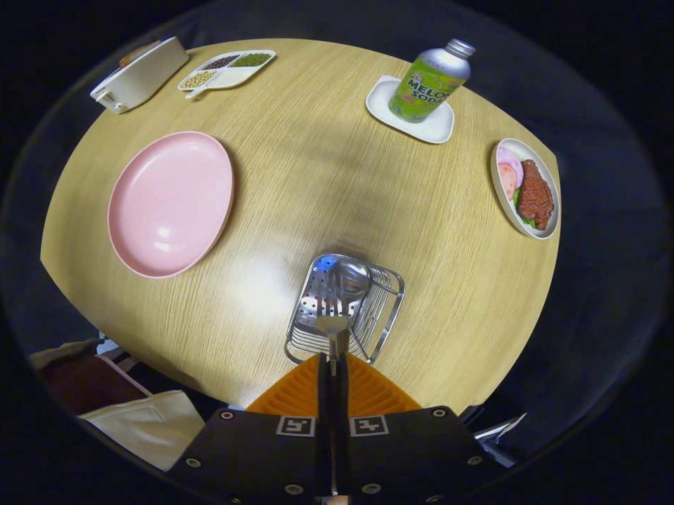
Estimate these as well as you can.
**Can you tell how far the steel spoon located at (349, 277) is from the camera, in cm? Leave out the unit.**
24.2

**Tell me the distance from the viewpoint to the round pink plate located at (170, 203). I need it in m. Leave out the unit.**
0.231

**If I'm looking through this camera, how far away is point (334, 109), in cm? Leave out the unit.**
25.7

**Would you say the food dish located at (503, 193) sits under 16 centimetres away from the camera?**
No.

